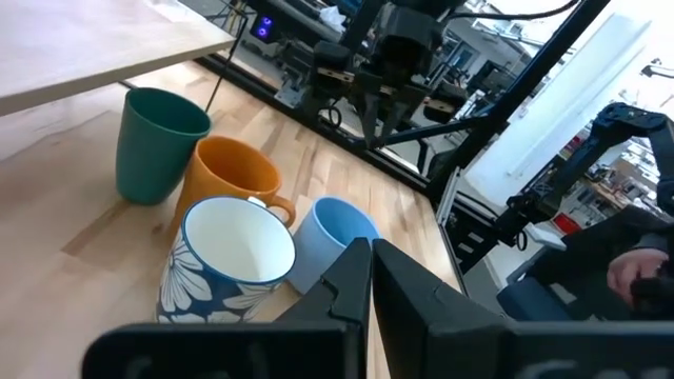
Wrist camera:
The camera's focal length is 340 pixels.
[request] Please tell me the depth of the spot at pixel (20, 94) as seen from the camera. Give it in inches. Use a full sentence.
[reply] The spot at pixel (20, 94) appears at a camera distance of 7 inches.
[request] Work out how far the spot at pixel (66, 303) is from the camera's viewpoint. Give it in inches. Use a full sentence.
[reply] Measured from the camera, the spot at pixel (66, 303) is 9 inches away.
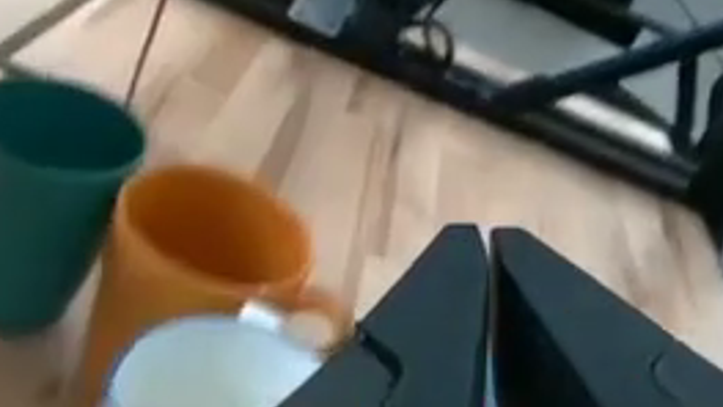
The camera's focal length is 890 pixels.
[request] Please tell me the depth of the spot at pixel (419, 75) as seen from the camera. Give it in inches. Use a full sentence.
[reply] The spot at pixel (419, 75) appears at a camera distance of 33 inches.
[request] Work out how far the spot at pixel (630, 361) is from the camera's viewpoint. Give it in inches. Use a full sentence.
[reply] Measured from the camera, the spot at pixel (630, 361) is 3 inches away.
